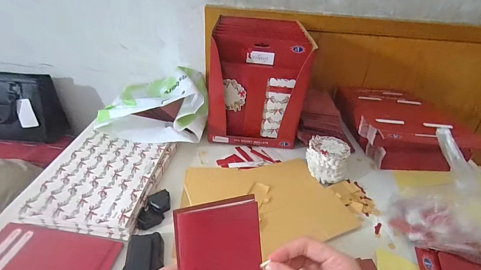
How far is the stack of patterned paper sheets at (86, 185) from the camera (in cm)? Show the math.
Edge pixels: (16, 221), (175, 144)
True size ≈ 33.5 cm
Apparent size = √((175 − 16)² + (221 − 144)²) = 177 px
Focal length ≈ 260 px
Distance = focal length × true size ÷ apparent size = 260 × 33.5 ÷ 177 = 49.2 cm
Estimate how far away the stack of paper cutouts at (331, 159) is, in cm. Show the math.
Edge pixels: (327, 136), (327, 184)
True size ≈ 10.0 cm
Apparent size = 184 − 136 = 48 px
Distance = focal length × true size ÷ apparent size = 260 × 10.0 ÷ 48 = 54.2 cm
